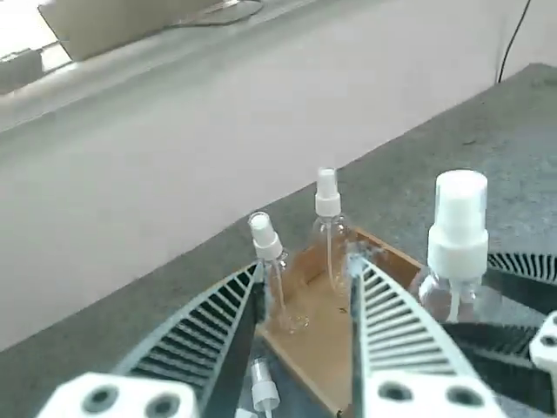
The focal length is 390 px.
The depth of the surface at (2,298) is 18.4 inches.
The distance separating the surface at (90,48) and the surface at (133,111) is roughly 3.2 inches.
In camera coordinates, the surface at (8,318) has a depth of 18.9 inches.
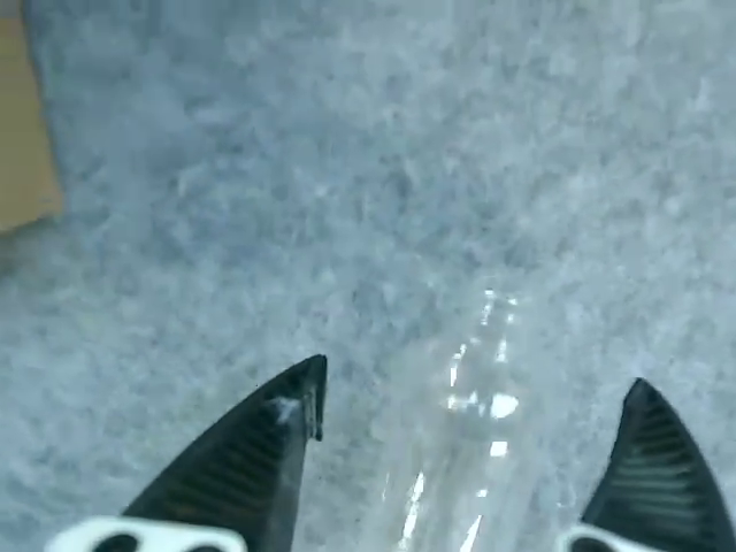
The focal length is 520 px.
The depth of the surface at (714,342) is 6.0 inches.
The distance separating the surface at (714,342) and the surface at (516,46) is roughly 4.0 inches.
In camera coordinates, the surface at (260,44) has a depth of 4.9 inches.
